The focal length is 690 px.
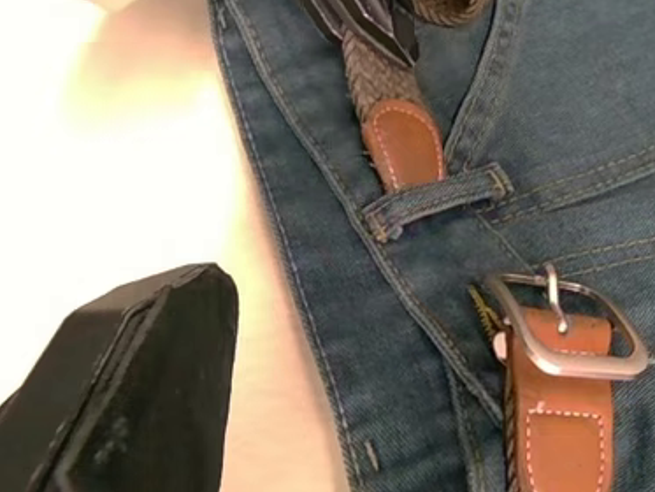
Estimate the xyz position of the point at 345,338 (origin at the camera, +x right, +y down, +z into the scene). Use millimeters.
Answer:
(5, 27, 207)

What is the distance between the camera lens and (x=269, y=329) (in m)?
0.23

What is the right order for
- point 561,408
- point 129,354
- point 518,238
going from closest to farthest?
point 129,354, point 561,408, point 518,238

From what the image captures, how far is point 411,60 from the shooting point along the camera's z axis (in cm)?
22.8

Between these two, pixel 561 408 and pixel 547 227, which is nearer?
pixel 561 408

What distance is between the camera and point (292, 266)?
0.730ft

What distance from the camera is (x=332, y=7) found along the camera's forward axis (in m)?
0.23

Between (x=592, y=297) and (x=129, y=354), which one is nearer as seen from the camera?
(x=129, y=354)

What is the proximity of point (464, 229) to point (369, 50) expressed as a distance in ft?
0.22

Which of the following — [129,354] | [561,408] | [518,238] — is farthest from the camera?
[518,238]

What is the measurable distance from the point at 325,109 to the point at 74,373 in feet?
0.60

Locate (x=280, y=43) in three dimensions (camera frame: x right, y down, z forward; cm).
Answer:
(-1.7, -7.3, 25.0)

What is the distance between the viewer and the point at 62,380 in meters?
0.07

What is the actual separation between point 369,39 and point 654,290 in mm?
121

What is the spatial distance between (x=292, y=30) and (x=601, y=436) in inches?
6.78

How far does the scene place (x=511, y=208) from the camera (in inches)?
8.83

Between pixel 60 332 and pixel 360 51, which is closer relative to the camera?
pixel 60 332

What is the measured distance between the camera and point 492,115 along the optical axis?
0.810 ft

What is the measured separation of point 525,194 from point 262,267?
0.304ft

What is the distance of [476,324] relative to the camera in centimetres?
19.6

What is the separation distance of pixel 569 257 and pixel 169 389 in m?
0.16

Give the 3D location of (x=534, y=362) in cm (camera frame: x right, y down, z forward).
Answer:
(5.1, 2.9, 16.5)

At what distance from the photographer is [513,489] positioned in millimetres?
164
